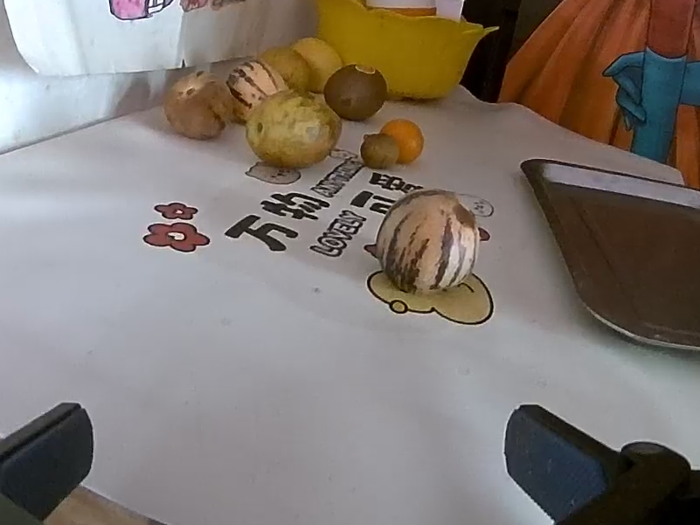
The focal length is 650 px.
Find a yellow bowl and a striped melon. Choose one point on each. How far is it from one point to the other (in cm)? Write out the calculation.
Yellow bowl: at (421, 55), depth ~ 65.3 cm
Striped melon: at (426, 244), depth ~ 28.4 cm
Offset in the image plane ~ 21.7 cm
Depth offset = 65.3 - 28.4 = 36.9 cm
Distance = sqrt(offset in the image plane**2 + depth offset**2) = sqrt(21.7**2 + 36.9**2) = 42.8 cm
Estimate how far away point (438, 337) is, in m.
0.268
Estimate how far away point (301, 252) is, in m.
0.319
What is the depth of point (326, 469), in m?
0.188
